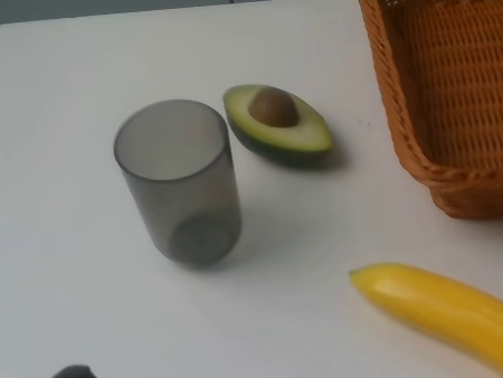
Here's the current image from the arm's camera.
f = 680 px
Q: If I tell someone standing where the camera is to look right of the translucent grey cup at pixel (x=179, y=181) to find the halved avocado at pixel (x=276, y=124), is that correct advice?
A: yes
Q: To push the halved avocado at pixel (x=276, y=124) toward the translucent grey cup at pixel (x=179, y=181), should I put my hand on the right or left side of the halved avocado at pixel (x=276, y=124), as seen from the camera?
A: right
